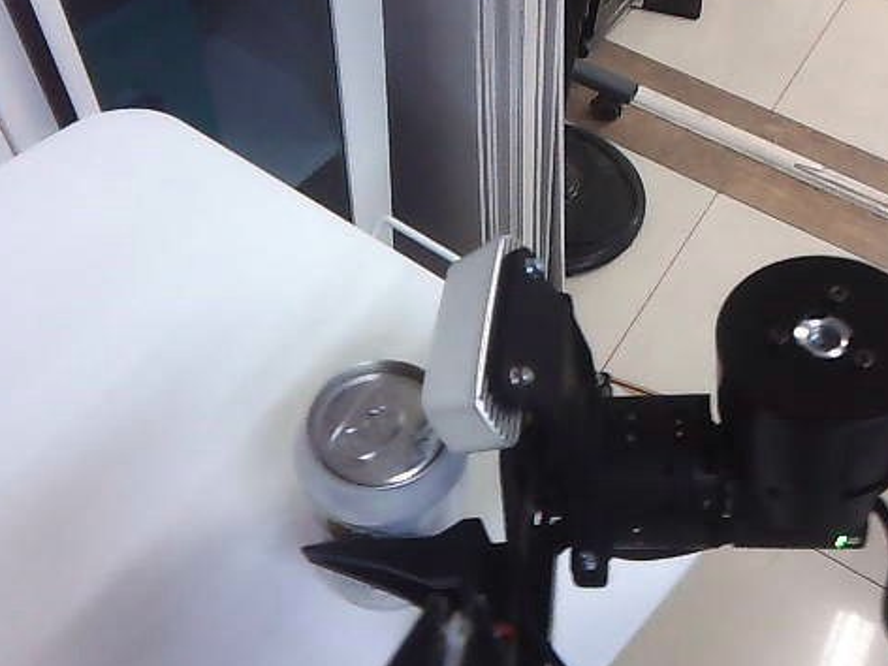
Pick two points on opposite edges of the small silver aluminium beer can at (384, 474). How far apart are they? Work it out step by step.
Physical span ≈ 6.5 cm
Edge pixels: (337, 377), (414, 534)
Span in the image = √((414 − 337)² + (534 − 377)²) = 175 px
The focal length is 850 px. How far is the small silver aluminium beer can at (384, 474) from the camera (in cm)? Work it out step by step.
Depth = focal length × physical span ÷ span in the image = 850 × 6.5 ÷ 175 = 31.6 cm
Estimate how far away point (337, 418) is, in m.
0.31
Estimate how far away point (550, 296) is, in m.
0.28
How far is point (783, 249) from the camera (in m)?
1.60
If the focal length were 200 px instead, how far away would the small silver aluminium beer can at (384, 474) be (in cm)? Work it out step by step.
Depth = focal length × physical span ÷ span in the image = 200 × 6.5 ÷ 175 = 7.4 cm
